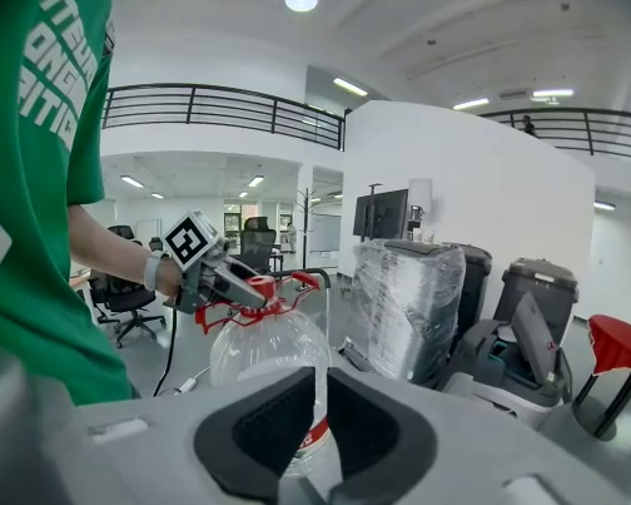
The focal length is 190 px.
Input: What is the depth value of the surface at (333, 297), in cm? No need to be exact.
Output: Approximately 293 centimetres.
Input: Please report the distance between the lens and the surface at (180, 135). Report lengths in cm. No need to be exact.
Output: Maybe 243 centimetres.
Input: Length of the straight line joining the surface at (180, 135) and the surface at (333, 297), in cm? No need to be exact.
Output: The distance is about 354 centimetres.
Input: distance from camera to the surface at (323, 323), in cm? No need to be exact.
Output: Approximately 131 centimetres.
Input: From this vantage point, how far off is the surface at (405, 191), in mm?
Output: About 2220 millimetres from the camera.
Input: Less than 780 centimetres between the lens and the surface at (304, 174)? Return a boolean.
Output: true
